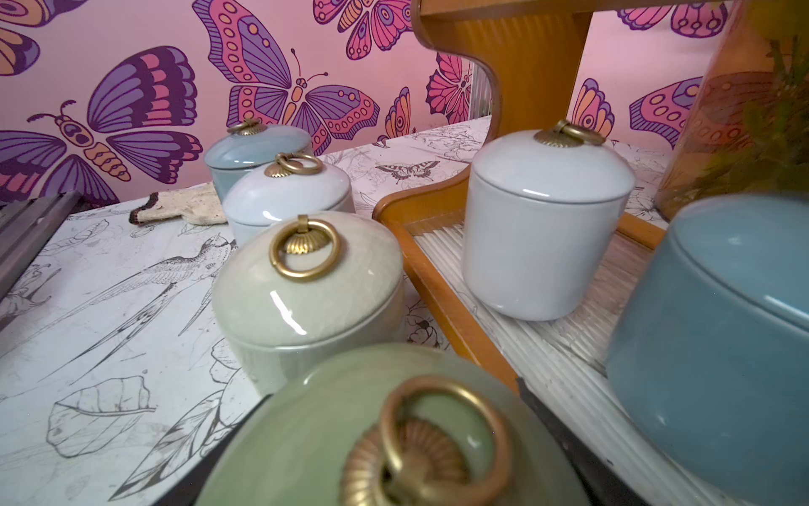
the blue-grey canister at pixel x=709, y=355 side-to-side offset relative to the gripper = right by 0.099 meters
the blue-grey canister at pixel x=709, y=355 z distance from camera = 0.091 meters
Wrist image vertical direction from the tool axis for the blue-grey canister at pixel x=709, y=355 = up
